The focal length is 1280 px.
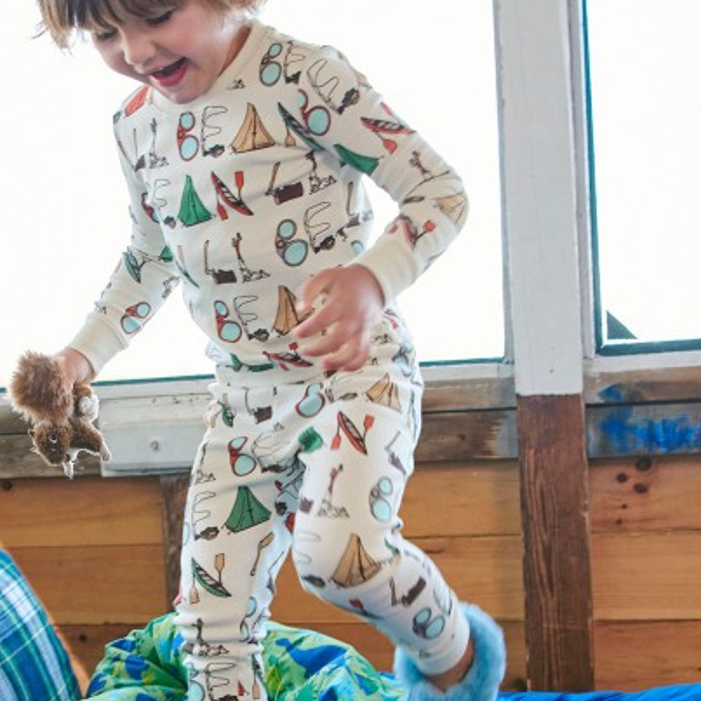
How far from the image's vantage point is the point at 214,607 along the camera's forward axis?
1486 mm

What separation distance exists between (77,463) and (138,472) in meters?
0.14

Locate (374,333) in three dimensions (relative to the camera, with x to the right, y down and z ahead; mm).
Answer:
(27, -19, 1494)

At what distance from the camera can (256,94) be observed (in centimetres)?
152

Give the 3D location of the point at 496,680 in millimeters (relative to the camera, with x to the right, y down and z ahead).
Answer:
(165, 372, 1426)

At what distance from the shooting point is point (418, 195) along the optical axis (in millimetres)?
1414

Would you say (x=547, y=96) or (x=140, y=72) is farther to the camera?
(x=547, y=96)

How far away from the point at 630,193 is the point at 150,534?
1.05 metres

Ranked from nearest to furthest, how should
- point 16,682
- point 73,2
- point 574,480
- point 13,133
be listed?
1. point 73,2
2. point 16,682
3. point 574,480
4. point 13,133

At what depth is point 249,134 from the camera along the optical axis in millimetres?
1510

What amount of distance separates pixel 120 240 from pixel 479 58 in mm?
750

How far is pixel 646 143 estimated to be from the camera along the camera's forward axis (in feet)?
7.50

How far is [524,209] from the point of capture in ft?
7.18

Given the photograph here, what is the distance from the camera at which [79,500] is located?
94.0 inches

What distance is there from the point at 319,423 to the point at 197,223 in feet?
0.97

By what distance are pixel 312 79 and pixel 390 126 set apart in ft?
0.37

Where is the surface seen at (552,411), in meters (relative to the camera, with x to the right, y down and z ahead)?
(0.33, 0.10, 2.15)

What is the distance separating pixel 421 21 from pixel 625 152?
430 millimetres

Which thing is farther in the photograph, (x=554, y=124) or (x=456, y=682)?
(x=554, y=124)

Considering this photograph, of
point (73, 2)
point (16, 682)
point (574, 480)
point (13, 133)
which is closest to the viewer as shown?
point (73, 2)

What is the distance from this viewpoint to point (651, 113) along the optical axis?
2.28 m

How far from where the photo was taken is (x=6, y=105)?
2538mm
